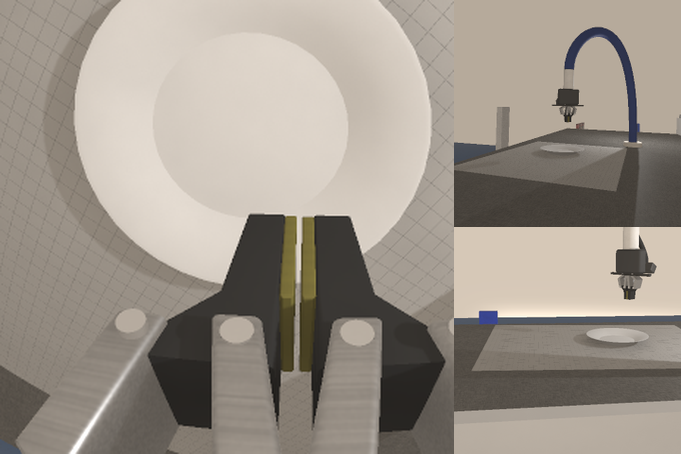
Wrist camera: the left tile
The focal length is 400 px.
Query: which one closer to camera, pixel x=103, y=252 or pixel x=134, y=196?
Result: Pixel x=134, y=196
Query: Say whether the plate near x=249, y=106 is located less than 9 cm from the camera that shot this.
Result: No
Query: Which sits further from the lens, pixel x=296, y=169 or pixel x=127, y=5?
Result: Pixel x=296, y=169
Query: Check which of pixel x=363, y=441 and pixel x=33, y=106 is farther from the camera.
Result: Pixel x=33, y=106
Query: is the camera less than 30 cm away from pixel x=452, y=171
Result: Yes
